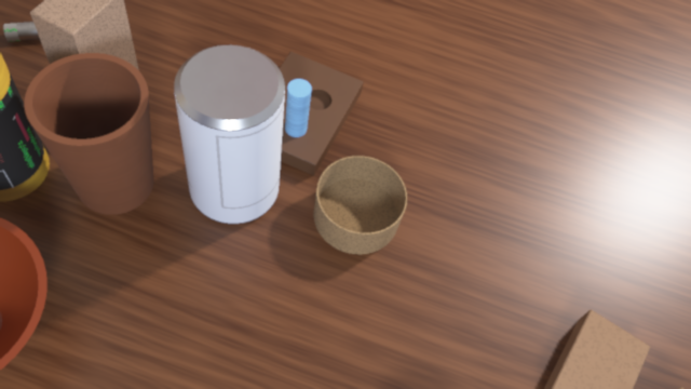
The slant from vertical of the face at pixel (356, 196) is 90°.
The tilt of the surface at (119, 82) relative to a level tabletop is 85°.
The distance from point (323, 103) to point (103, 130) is 6.7 inches.
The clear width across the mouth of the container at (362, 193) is 2.5 inches.
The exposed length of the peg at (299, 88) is 1.9 inches.
